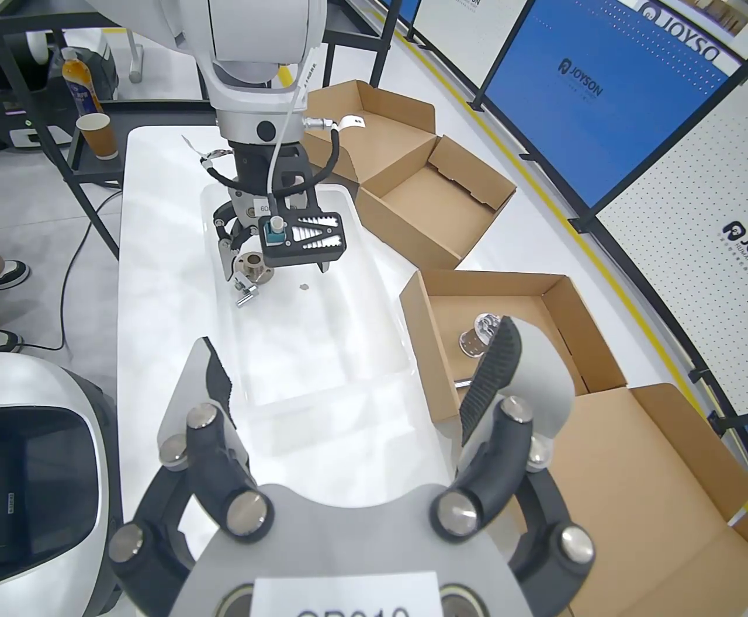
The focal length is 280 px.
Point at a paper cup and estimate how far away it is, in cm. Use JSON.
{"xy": [96, 134], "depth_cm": 65.2}
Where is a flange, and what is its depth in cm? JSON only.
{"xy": [253, 262], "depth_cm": 40.7}
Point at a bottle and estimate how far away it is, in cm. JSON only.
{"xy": [78, 82], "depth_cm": 64.4}
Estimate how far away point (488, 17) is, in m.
1.580
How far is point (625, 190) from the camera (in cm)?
147.9
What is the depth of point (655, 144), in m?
1.256
